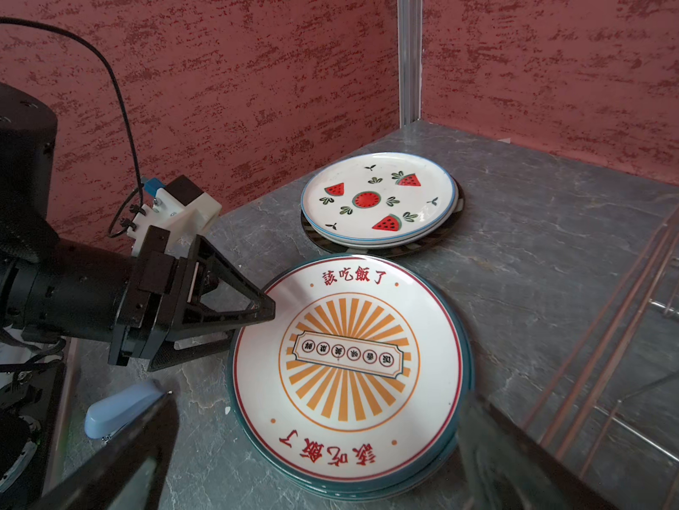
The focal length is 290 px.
(1) Estimate the true distance between point (208,454) and point (341,148). Give it in m.
Solution: 0.585 m
(2) Camera distance of point (341,148) (m)?
Solution: 0.660 m
(3) Checking: how far is point (348,17) from point (196,61) (m)?
Solution: 0.293 m
(4) depth of point (196,61)
Give it in m.
Solution: 0.429 m
(5) What depth does the camera see point (348,17) at (m)?
Solution: 0.530 m
